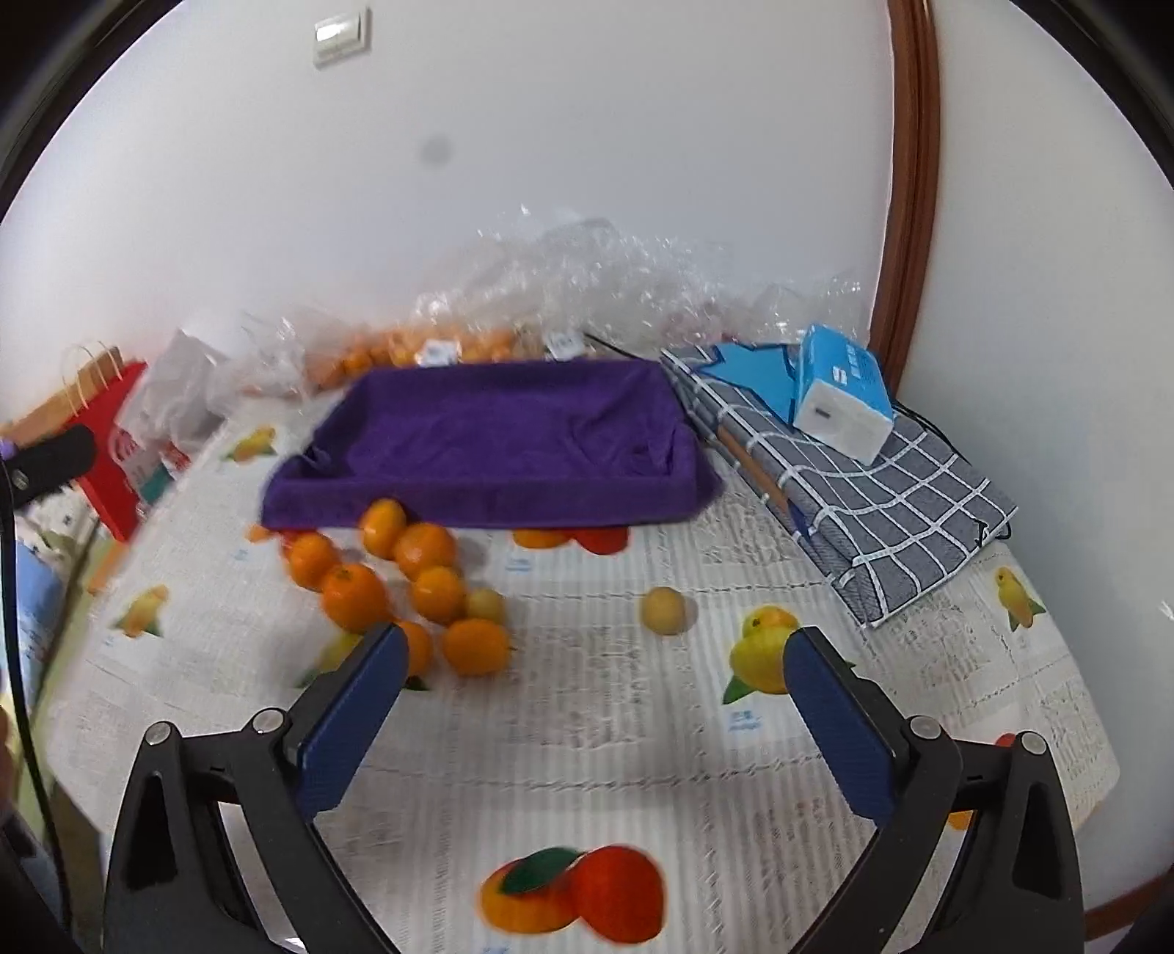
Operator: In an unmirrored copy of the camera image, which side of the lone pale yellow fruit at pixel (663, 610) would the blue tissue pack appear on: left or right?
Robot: right
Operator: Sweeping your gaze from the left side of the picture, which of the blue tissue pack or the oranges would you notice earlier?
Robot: the oranges
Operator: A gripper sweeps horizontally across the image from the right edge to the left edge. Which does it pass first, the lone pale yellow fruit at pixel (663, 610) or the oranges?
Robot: the lone pale yellow fruit
